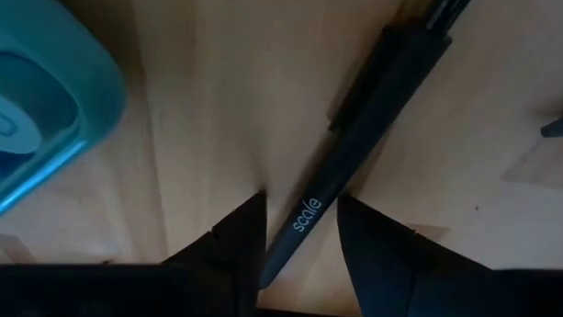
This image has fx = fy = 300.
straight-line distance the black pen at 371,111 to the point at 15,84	7.4 cm
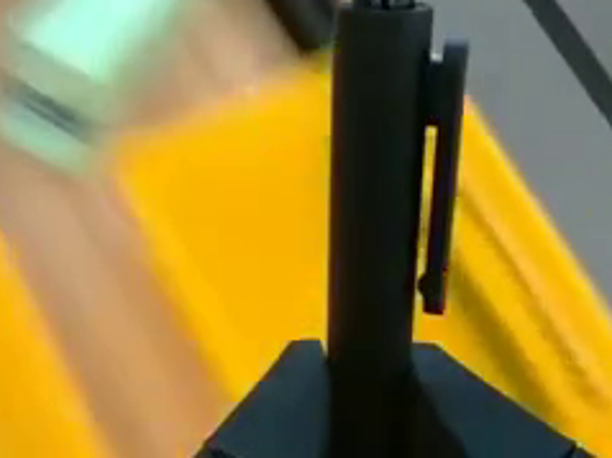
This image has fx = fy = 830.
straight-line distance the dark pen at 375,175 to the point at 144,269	19.8 cm
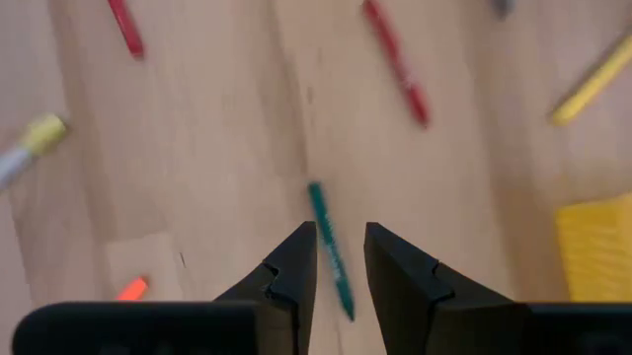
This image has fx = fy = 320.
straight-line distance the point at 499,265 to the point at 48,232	27.5 cm
